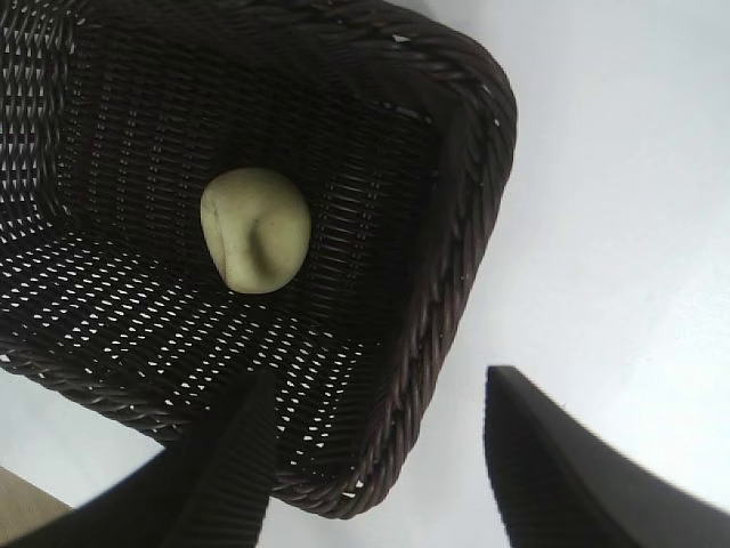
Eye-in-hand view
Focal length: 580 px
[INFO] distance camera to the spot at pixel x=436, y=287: 197 mm
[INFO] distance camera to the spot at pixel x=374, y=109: 296 mm
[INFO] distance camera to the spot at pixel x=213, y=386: 276 mm
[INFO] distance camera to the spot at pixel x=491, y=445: 115 mm
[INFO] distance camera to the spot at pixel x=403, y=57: 190 mm
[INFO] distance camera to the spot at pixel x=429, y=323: 201 mm
